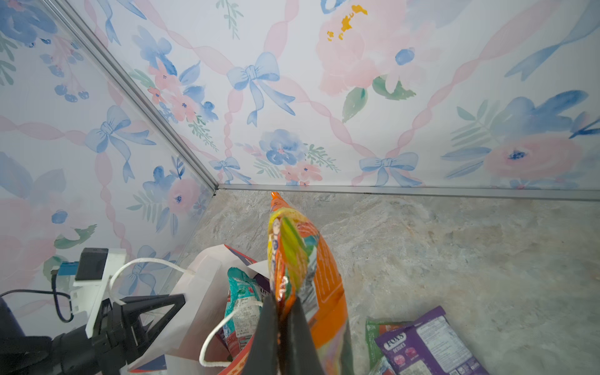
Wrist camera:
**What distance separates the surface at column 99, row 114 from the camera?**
Around 0.584 metres.

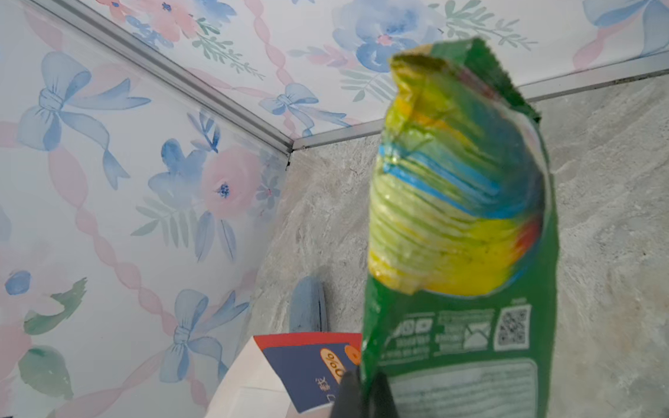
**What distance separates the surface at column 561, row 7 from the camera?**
Around 0.398 metres.

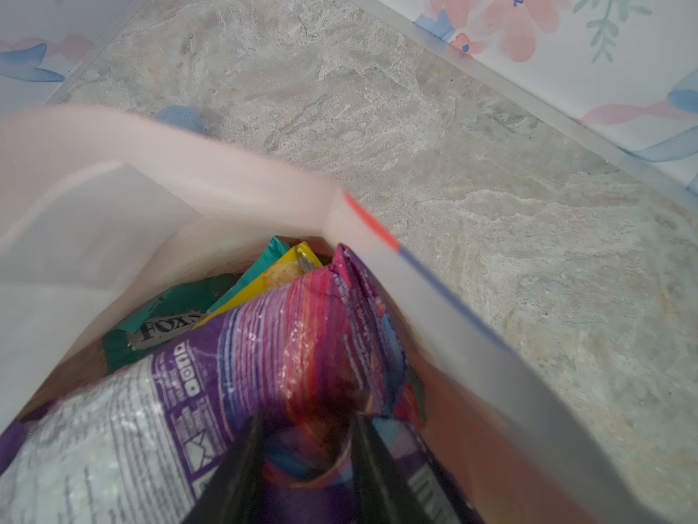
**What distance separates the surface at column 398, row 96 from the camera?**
Around 0.367 metres.

